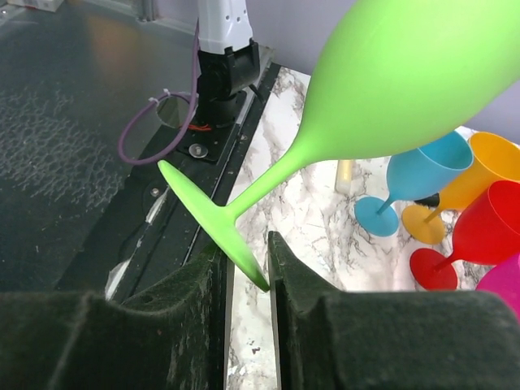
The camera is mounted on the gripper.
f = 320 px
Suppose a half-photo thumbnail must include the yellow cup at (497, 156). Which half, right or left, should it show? Right
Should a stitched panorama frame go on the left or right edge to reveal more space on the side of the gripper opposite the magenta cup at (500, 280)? Left
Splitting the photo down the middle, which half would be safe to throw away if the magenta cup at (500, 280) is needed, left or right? Left
